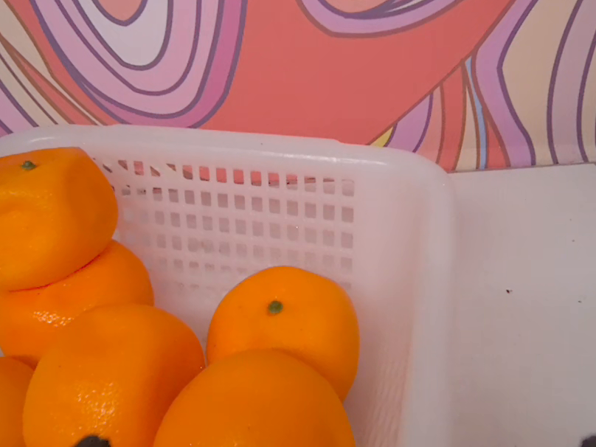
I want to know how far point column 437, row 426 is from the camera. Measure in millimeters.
Close to 138 millimeters.

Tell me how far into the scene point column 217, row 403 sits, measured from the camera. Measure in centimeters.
Estimated at 17.8 centimeters.

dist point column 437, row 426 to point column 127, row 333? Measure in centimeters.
About 12.9 centimeters, straight-line.

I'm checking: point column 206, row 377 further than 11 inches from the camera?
no

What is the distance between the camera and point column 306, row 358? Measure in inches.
I'd say 8.5 inches.

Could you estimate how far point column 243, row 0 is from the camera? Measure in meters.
It's 0.406 meters away.

